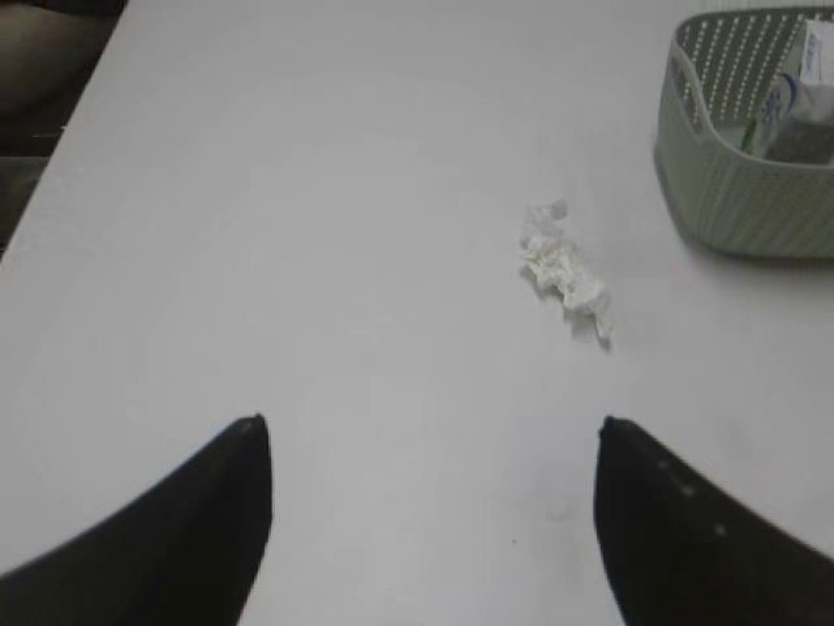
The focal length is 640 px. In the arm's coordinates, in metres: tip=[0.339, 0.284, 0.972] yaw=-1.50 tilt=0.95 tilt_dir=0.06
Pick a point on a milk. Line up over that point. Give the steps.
Milk: pixel (798, 98)
Going straight down, the gripper lands: below the picture
Error right in the picture ≈ 0.217 m
Error up in the picture ≈ 0.266 m
Picture right, in the arm's axes = (cos(yaw), sin(yaw)) = (cos(-1.50), sin(-1.50)) = (0.071, -0.997)
Picture up, in the arm's axes = (-sin(yaw), cos(yaw)) = (0.997, 0.071)
Move = error right · picture right + error up · picture up = 0.217 · (0.071, -0.997) + 0.266 · (0.997, 0.071) = (0.281, -0.197) m
Goal = tip + move = (0.339, 0.284) + (0.281, -0.197) = (0.620, 0.087) m
Distance to move = √(0.281² + (-0.197)²) = 0.343 m
Lined up already (within 0.02 m)? 0.343 ≥ 0.02, so no
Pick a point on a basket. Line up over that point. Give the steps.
Basket: pixel (730, 196)
Going straight down, the gripper lands: below the picture
Error right in the picture ≈ 0.179 m
Error up in the picture ≈ 0.218 m
Picture right, in the arm's axes = (cos(yaw), sin(yaw)) = (cos(-1.50), sin(-1.50)) = (0.071, -0.997)
Picture up, in the arm's axes = (-sin(yaw), cos(yaw)) = (0.997, 0.071)
Move = error right · picture right + error up · picture up = 0.179 · (0.071, -0.997) + 0.218 · (0.997, 0.071) = (0.230, -0.163) m
Goal = tip + move = (0.339, 0.284) + (0.230, -0.163) = (0.569, 0.121) m
Distance to move = √(0.230² + (-0.163)²) = 0.282 m
Lined up already (within 0.02 m)? 0.282 ≥ 0.02, so no
